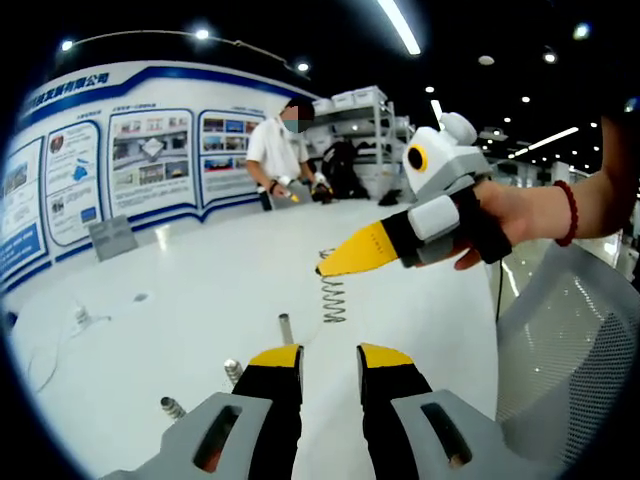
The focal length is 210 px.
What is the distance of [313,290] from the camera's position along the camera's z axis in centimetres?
38.2

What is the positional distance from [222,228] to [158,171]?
138.9 centimetres

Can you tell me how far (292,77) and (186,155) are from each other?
2.134 metres

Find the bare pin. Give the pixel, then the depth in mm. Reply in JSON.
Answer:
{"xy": [287, 328], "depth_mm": 215}

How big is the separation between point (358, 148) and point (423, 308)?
2265 mm

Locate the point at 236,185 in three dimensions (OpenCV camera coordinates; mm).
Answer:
(-1070, -719, 2326)

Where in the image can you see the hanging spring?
(332,296)

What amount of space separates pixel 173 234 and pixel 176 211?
0.238 meters

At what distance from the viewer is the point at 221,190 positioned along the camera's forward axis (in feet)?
7.143

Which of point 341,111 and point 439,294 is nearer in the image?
point 439,294

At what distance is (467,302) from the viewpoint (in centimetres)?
29.7

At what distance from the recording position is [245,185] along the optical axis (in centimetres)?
244.4

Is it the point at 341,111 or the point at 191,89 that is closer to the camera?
the point at 191,89

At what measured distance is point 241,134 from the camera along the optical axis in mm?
2199

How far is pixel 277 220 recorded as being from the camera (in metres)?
1.056

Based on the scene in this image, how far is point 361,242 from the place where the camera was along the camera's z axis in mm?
128

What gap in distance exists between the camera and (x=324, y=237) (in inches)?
27.96

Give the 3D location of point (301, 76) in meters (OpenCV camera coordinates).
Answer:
(-0.391, -2.742, 2.635)

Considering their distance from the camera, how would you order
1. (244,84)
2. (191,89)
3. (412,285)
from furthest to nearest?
(244,84)
(191,89)
(412,285)
